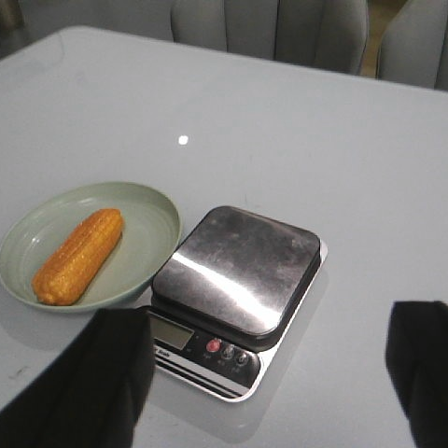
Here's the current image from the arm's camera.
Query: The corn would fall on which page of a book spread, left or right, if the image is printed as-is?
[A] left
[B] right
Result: [A]
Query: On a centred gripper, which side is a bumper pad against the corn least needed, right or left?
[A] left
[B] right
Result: [B]
